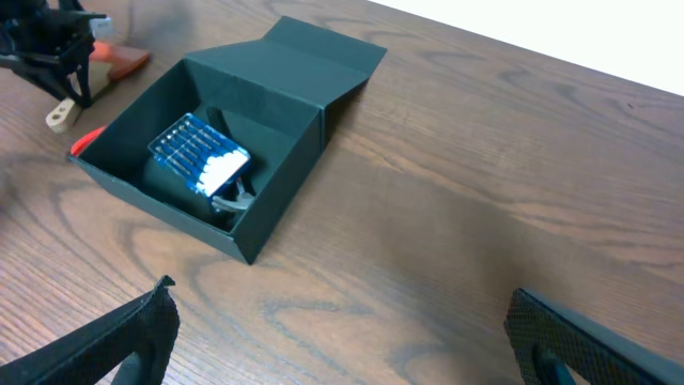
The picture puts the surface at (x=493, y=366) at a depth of 13.4 inches.
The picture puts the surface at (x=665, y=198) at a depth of 17.7 inches.
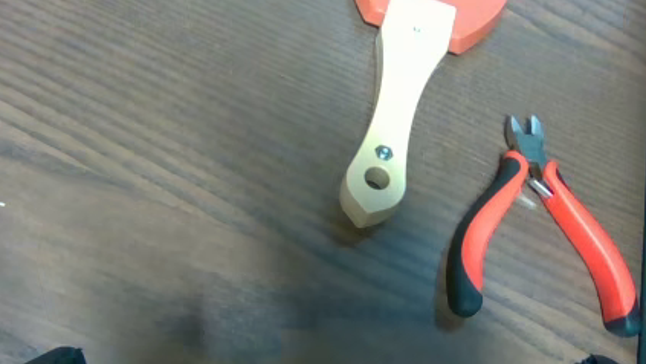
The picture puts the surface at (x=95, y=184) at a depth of 7.7 inches.
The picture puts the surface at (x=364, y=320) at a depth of 7.4 inches.
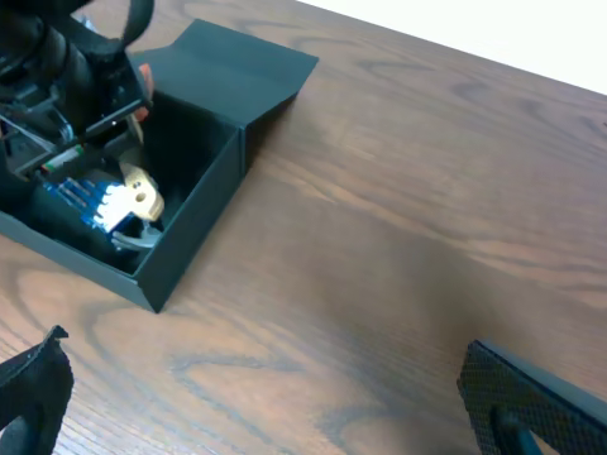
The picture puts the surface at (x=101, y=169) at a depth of 11.4 inches.
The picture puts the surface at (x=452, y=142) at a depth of 21.0 inches.
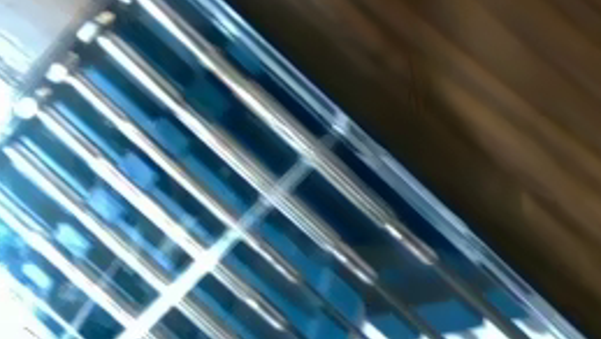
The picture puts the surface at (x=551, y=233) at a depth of 6.0 inches.
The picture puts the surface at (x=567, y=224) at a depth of 6.0 inches.
